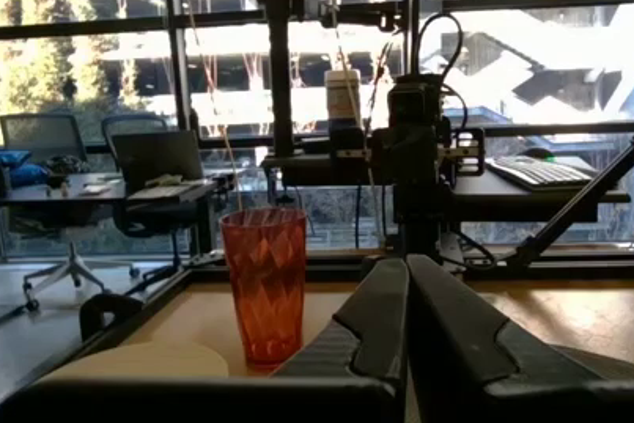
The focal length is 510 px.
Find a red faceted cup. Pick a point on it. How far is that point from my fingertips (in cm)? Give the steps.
Where the fingertips would meet: pixel (407, 278), depth ~ 11.0 cm
Red faceted cup: pixel (263, 231), depth ~ 50.2 cm
Forward = object depth - fingertip depth = 50.2 - 11.0 = 39.2 cm
Right of the fingertips ~ -10.6 cm
Down from the fingertips ~ 2.3 cm
Distance = sqrt(forward**2 + right**2 + down**2) = sqrt(39.2**2 + (-10.6)**2 + 2.3**2) = 40.7 cm
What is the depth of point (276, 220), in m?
0.538
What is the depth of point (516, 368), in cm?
6.0
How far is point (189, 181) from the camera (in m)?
2.272
